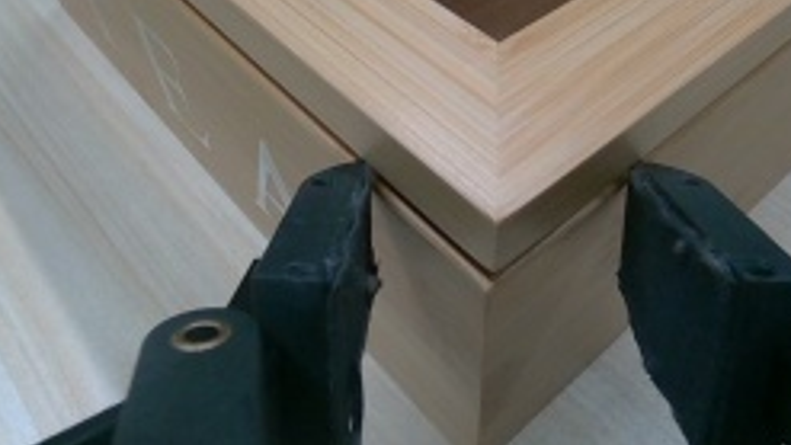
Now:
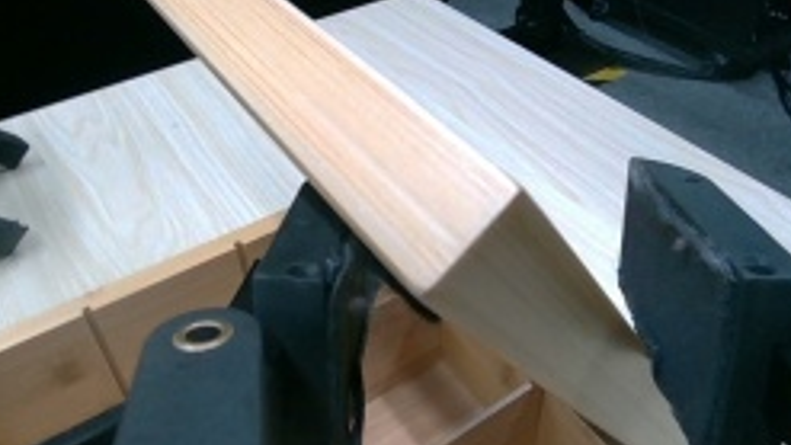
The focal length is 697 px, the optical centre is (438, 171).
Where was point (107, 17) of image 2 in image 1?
out of view
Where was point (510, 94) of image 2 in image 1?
out of view
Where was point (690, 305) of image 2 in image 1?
on the gripper
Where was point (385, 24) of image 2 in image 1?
out of view
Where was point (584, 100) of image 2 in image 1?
out of view
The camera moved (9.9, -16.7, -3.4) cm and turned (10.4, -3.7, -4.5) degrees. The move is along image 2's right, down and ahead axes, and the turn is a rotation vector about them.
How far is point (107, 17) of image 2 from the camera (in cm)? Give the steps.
Match in image 1: out of view, so can't triangulate
Estimated depth ≈ 103.2 cm
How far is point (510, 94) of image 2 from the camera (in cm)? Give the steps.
Match in image 1: out of view, so can't triangulate
Estimated depth ≈ 57.2 cm
